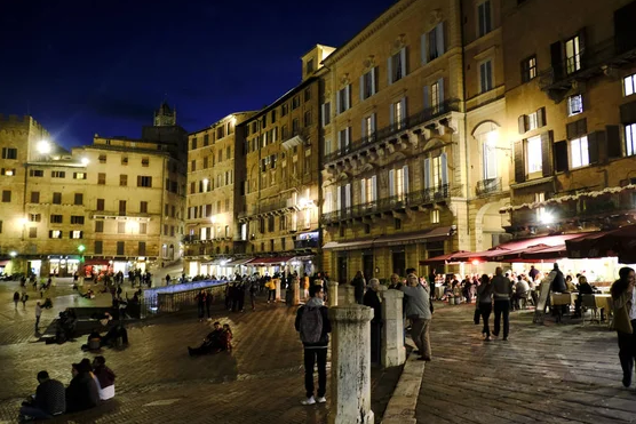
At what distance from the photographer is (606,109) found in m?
19.7

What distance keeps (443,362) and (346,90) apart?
106 feet

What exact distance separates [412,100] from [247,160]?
82.2 ft

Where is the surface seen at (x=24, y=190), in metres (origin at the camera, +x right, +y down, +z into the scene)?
(-32.81, -2.43, 57.83)

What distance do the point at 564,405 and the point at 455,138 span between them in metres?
23.3

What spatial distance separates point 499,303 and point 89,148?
188 ft

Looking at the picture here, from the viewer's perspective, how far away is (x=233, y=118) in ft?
181

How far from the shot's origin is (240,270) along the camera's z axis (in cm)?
5114

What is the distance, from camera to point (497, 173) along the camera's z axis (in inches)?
1015

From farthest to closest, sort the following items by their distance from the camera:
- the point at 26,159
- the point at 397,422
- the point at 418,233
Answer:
the point at 26,159, the point at 418,233, the point at 397,422

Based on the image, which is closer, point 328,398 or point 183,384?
point 328,398

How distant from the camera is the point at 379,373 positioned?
820 cm

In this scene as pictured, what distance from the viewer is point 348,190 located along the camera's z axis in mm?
37569

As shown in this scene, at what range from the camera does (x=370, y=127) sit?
3594 centimetres

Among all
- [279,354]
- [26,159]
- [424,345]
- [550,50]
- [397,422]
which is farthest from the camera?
[26,159]

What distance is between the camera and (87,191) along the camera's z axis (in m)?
59.2

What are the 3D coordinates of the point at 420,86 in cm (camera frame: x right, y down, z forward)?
(608, -747, 3105)

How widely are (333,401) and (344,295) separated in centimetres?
981

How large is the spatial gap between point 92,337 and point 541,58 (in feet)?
68.8

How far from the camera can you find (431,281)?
23.7 metres

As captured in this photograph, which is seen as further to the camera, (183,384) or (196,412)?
(183,384)

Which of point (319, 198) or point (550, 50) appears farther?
point (319, 198)

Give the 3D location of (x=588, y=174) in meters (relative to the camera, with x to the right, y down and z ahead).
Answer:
(10.42, -1.45, 20.21)
